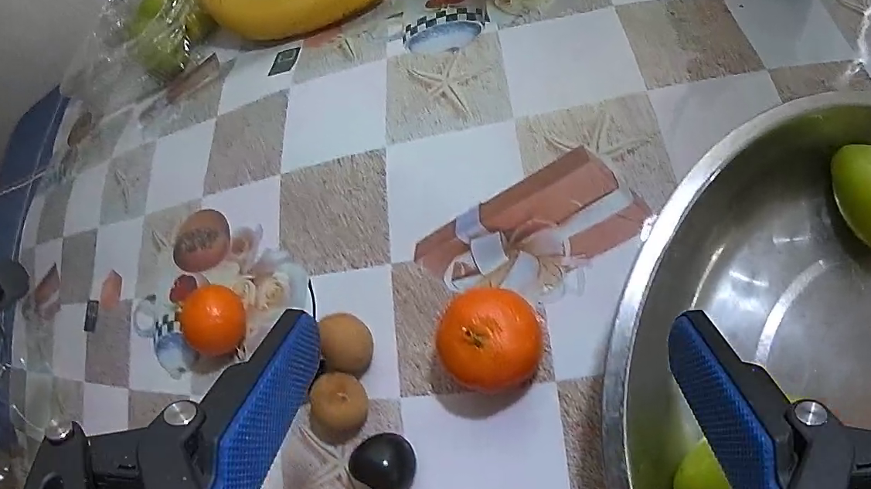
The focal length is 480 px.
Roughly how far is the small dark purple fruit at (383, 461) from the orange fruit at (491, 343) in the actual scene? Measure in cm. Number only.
6.7

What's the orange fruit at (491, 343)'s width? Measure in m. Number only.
0.038

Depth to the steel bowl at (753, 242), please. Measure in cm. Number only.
17.6

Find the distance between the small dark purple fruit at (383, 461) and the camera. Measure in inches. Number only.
6.2

